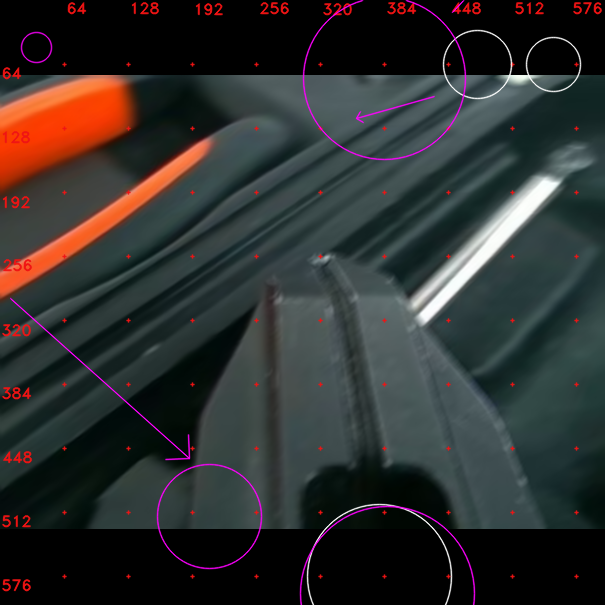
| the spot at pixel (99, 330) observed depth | 10cm |
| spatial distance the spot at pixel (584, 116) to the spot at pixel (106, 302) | 11cm |
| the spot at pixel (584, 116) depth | 14cm |
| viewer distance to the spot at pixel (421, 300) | 12cm |
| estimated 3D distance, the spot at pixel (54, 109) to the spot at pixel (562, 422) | 11cm |
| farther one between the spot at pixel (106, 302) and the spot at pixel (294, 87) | the spot at pixel (294, 87) |
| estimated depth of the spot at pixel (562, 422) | 11cm |
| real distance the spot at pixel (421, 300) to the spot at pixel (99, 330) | 5cm |
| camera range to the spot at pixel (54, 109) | 13cm |
